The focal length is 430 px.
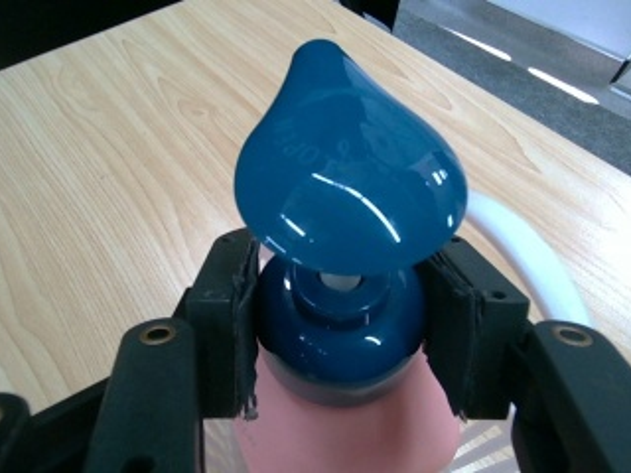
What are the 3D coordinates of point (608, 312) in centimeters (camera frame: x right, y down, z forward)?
(16.9, 4.4, 25.3)

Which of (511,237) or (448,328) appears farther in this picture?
(511,237)

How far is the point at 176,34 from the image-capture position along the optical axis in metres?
0.409

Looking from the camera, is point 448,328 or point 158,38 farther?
point 158,38

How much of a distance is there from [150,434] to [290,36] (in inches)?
16.62

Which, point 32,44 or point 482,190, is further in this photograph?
point 32,44

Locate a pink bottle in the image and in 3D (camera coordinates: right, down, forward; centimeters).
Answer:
[346,436], at (0.6, 4.0, 8.6)

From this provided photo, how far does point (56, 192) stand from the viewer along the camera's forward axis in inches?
11.58

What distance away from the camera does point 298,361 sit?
0.076 meters

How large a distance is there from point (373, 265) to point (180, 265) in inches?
8.86

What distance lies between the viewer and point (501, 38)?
1.553 meters

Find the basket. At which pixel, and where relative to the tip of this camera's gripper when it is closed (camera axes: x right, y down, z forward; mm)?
(515,245), offset (45, -6, -6)

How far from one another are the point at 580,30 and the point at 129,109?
5.075ft

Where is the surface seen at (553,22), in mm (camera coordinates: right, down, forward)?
(781, -704, 1433)

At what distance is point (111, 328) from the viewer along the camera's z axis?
0.782ft

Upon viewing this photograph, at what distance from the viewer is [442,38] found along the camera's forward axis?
1592mm

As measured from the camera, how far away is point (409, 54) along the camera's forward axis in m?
0.397

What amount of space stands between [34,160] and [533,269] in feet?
1.118

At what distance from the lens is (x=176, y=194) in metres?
0.295
